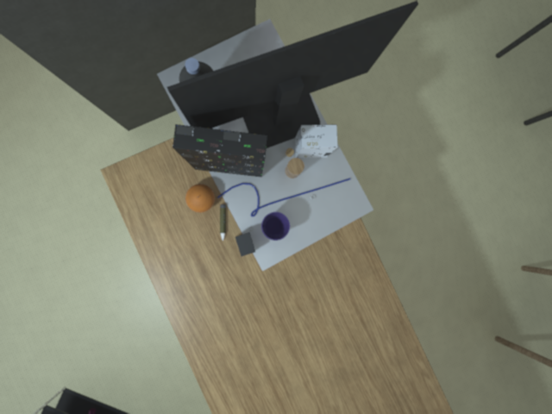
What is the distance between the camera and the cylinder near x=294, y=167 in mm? 1018
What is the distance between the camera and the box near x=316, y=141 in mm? 965
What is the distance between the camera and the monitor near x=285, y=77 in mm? 815
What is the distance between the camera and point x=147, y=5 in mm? 988
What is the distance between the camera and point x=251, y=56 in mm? 1117
